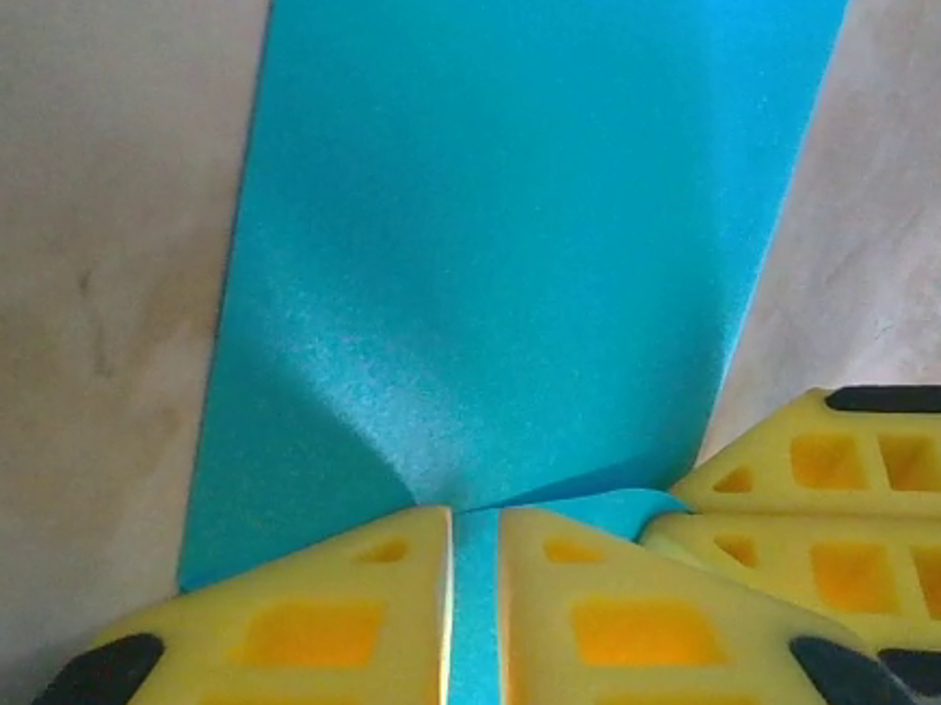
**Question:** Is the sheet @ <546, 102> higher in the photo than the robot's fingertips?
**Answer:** yes

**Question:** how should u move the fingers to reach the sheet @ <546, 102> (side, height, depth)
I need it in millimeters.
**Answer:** 7 mm right, 46 mm up, 14 mm forward

